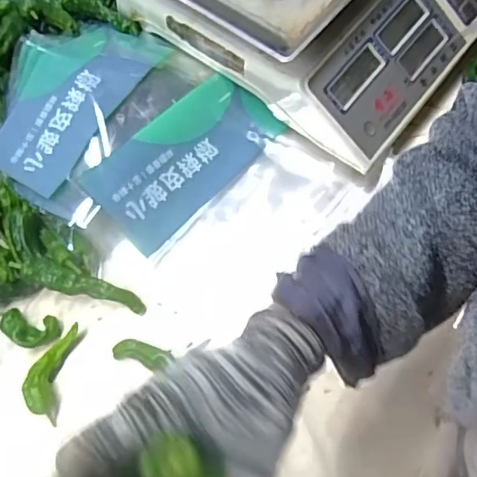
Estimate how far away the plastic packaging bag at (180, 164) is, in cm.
57.3
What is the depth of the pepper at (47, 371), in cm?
50.5
